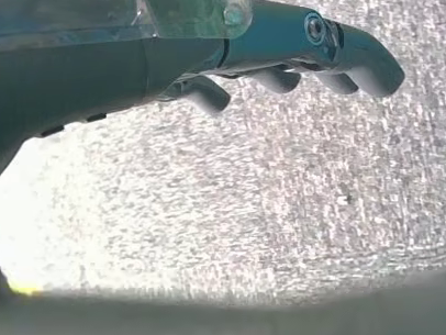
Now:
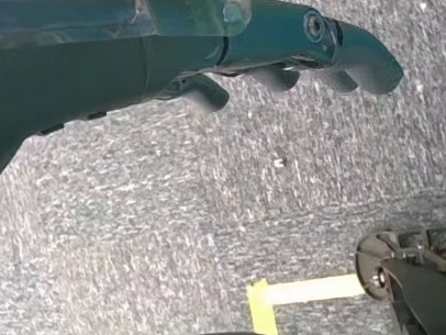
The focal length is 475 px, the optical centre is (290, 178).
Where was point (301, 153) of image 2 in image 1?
[366, 191]
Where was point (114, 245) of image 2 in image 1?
[175, 272]
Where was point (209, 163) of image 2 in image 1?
[271, 196]
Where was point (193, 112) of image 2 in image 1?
[255, 145]
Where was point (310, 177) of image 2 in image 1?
[374, 216]
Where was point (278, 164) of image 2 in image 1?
[342, 201]
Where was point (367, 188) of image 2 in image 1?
[436, 231]
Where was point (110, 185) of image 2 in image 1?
[174, 213]
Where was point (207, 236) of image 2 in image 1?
[266, 270]
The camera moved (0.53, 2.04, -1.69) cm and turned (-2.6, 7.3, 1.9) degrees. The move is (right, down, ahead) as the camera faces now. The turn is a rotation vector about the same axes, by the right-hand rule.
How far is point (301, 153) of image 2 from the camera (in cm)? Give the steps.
Match in image 1: (366, 191)
Lens distortion: small
Corrected for the turn = (366, 191) rotated by (2.6, -7.3, -1.9) degrees = (305, 168)
Shift in y = 168 - 153 = 15 px
Pixels from centre = 168 - 178 = -10 px
Depth = (focal length * move down - pixels from centre * move ahead) / shift = (475 * 2.04 - (-10) * (-1.69)) / 15 = (969 - 16.9) / 15 = 952.1 / 15 = 63.5 cm
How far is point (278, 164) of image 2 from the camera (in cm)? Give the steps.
Match in image 1: (342, 201)
Lens distortion: small
Corrected for the turn = (342, 201) rotated by (2.6, -7.3, -1.9) degrees = (282, 179)
Shift in y = 179 - 164 = 15 px
Pixels from centre = 179 - 178 = 1 px
Depth = (focal length * move down - pixels from centre * move ahead) / shift = (475 * 2.04 - 1 * (-1.69)) / 15 = (969 - (-1.69)) / 15 = 970.69 / 15 = 64.7 cm
